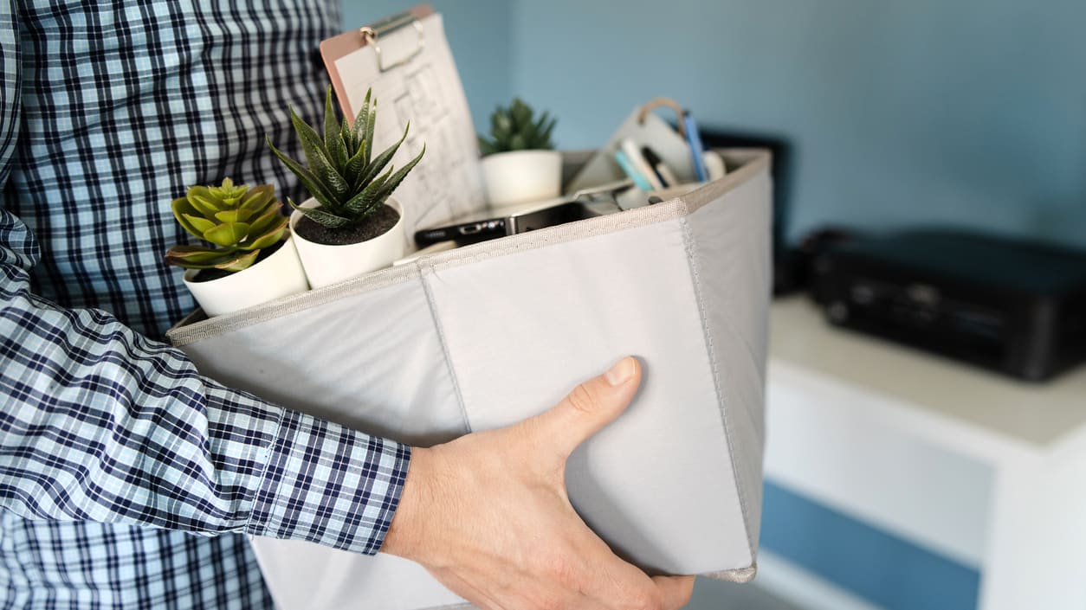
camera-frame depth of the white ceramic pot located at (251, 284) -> Estimated at 25.6in.
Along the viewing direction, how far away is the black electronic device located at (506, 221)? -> It's roughly 27.4in from the lens.
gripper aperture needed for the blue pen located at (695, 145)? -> Something like 0.3in.
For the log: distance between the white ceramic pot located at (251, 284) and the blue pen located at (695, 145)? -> Best guess: 13.9in.
